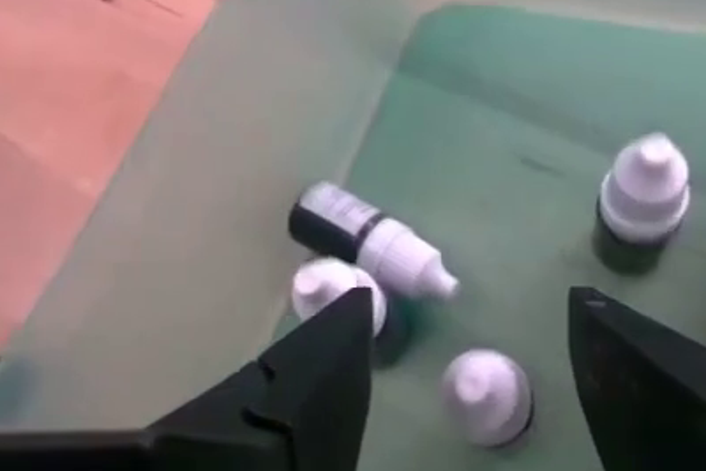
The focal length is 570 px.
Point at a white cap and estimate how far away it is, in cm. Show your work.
Pixel: (646, 194)
Opposite edges: (609, 228), (682, 156)
Size in pixels = √((682 − 609)² + (228 − 156)²) = 103 px
Real size ≈ 2.4 cm
Depth = focal length × real size / size in pixels = 570 × 2.4 / 103 = 13.3 cm
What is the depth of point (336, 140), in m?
0.184
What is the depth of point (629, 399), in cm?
8.0
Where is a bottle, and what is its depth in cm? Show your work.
Pixel: (336, 224)
Opposite edges: (294, 203), (457, 285)
Size in pixels = √((457 − 294)² + (285 − 203)²) = 182 px
Real size ≈ 4.8 cm
Depth = focal length × real size / size in pixels = 570 × 4.8 / 182 = 15.0 cm
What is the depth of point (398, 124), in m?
0.181
